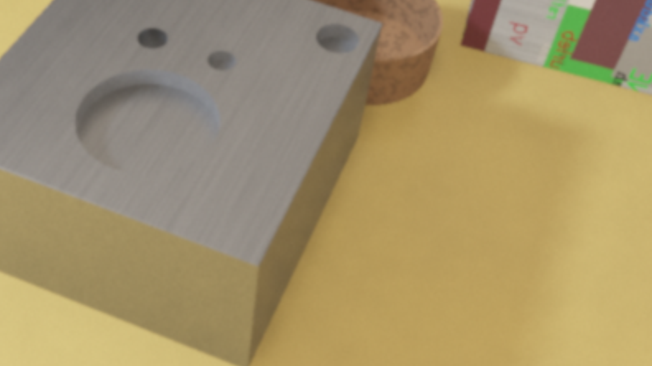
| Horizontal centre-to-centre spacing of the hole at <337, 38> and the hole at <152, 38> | 7.7 cm |
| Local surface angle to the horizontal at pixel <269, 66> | 0° |
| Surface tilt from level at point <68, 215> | 90° |
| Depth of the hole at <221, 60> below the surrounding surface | 0.5 cm |
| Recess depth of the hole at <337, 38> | 0.8 cm |
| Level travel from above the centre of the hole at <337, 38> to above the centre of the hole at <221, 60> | 5.1 cm |
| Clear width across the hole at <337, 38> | 1.8 cm |
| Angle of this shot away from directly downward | 40° |
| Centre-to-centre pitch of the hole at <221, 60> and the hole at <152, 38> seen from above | 3.1 cm |
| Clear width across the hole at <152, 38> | 1.3 cm |
